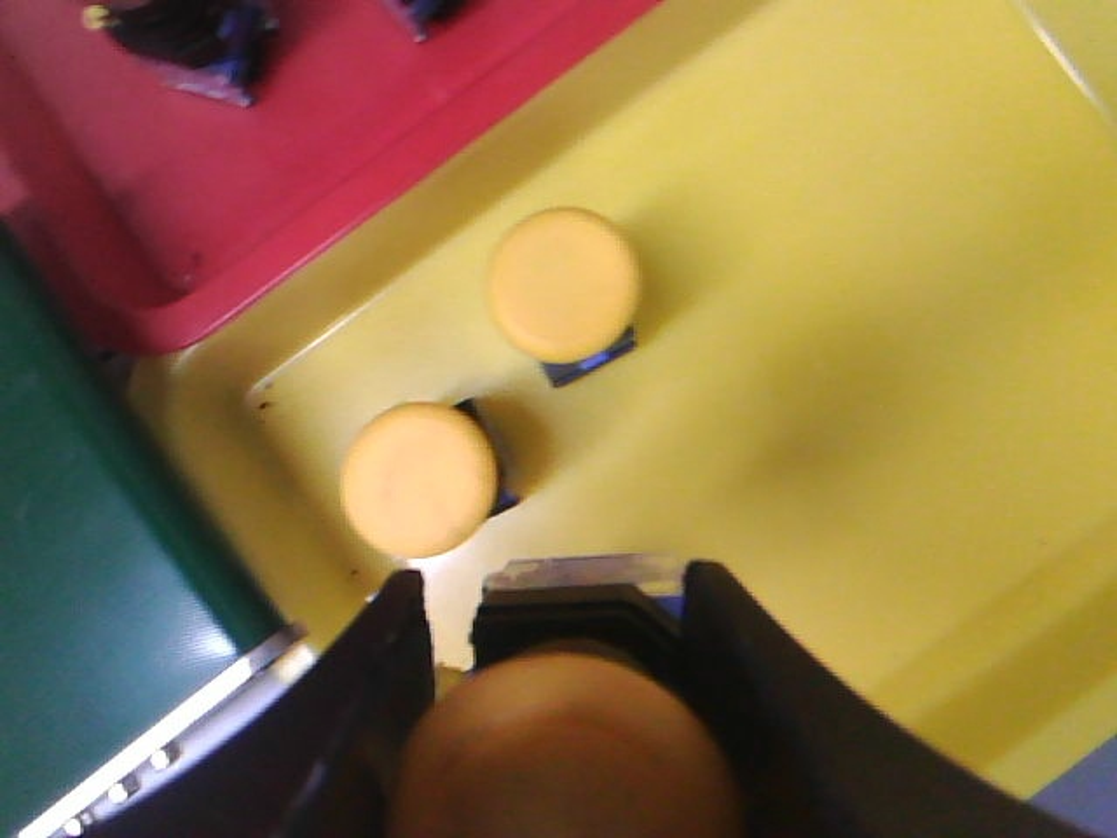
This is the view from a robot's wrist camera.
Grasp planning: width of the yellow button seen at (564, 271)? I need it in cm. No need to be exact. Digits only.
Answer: 4
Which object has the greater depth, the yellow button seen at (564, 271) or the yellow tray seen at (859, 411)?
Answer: yellow tray
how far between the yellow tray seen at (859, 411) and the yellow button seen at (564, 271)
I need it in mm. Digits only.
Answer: 123
